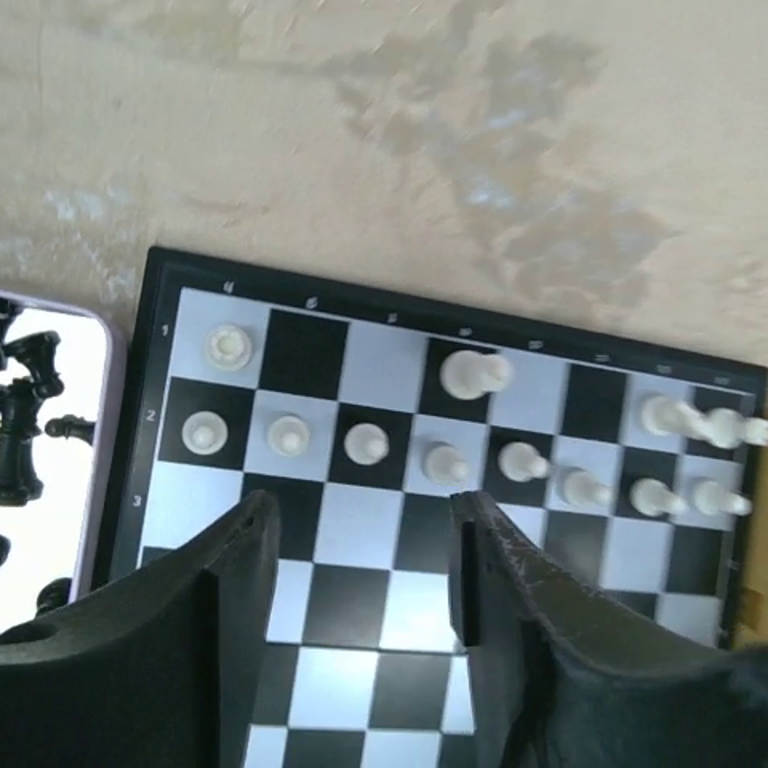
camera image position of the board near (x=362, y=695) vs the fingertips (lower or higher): Lower.
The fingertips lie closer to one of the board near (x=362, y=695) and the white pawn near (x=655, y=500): the board.
